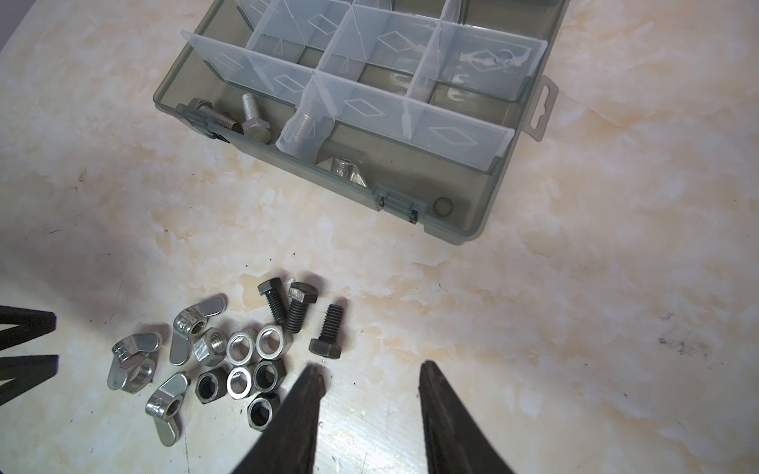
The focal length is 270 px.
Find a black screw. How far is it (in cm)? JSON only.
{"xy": [270, 287], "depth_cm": 21.0}
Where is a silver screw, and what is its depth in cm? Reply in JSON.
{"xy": [257, 127], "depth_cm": 24.1}
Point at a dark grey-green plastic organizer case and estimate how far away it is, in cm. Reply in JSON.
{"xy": [341, 89], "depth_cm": 20.1}
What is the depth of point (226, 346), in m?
0.21
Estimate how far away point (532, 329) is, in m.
0.18
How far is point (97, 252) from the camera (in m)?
0.27
